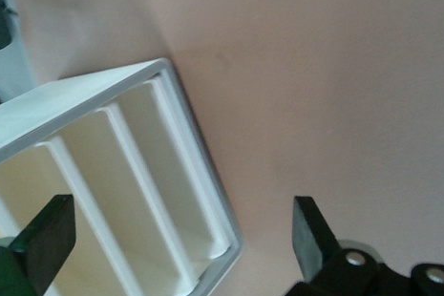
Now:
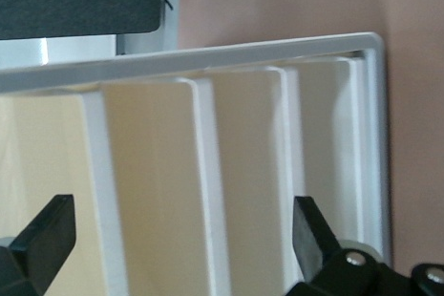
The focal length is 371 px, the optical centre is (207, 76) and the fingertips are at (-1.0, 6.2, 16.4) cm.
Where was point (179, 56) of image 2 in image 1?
[32, 133]
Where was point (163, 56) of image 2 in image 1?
[22, 138]
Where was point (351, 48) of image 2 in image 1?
[150, 74]
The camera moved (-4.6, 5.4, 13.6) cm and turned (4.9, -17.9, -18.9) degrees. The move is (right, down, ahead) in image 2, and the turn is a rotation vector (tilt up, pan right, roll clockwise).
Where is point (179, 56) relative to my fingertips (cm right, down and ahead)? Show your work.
Same point in image 1: (32, 133)
Lens distortion: small
With the camera's turn undone = (32, 133) rotated by (-4.9, 17.9, 18.9) degrees = (143, 122)
Shift in y = 122 − 56 = 66 px
Pixels from centre = 122 − 76 = 46 px
Depth = (focal length × move down − pixels from centre × move ahead) / shift = (371 × 5.4 − 46 × 13.6) / 66 = (2003.4 − 625.6) / 66 = 1377.8 / 66 = 20.9 cm
Right of the camera = (x − centre x) × depth / focal length = (179 − 207) × 20.9 / 371 = -1.6 cm
Down from the camera = (y − centre y) × depth / focal length = (56 − 76) × 20.9 / 371 = -1.1 cm
Offset = (right, down, depth) − fingertips = (-1.6, -1.1, 20.9) − (-1.0, 6.2, 16.4) = (-0.6, -7.3, 4.5) cm
Would closing now pinch that exact spot? no
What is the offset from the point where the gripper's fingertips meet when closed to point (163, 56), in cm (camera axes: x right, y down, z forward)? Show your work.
Same point in image 1: (22, 138)
Lens distortion: small
With the camera's turn undone = (22, 138) rotated by (-4.9, 17.9, 18.9) degrees = (134, 123)
Shift in y = 123 − 56 = 67 px
Pixels from centre = 123 − 76 = 47 px
Depth = (focal length × move down − pixels from centre × move ahead) / shift = (371 × 5.4 − 47 × 13.6) / 67 = (2003.4 − 639.2) / 67 = 1364.2 / 67 = 20.4 cm
Right of the camera = (x − centre x) × depth / focal length = (163 − 207) × 20.4 / 371 = -2.4 cm
Down from the camera = (y − centre y) × depth / focal length = (56 − 76) × 20.4 / 371 = -1.1 cm
Offset = (right, down, depth) − fingertips = (-2.4, -1.1, 20.4) − (-1.0, 6.2, 16.4) = (-1.4, -7.3, 4.0) cm
Would closing now pinch that exact spot? no
